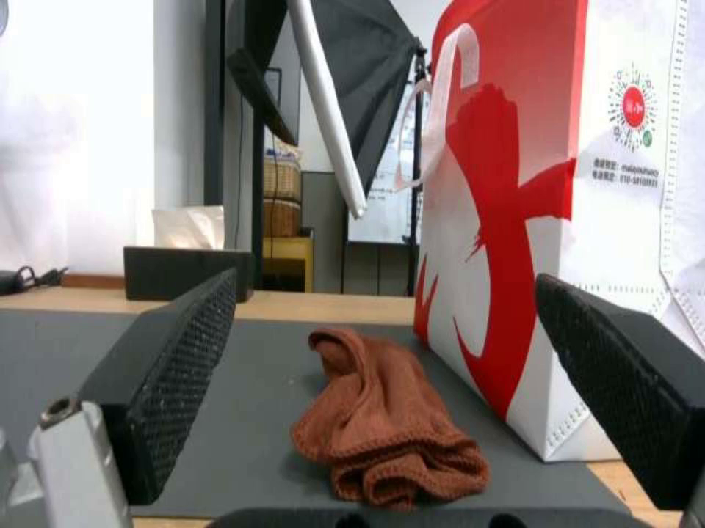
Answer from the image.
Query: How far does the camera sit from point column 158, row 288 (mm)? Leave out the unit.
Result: 691
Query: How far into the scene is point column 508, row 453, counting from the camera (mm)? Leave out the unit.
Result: 319
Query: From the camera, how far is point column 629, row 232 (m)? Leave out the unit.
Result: 0.302
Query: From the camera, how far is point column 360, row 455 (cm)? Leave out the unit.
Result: 23.0
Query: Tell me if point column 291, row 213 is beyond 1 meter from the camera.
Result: Yes.
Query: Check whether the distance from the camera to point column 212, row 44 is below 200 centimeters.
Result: Yes.
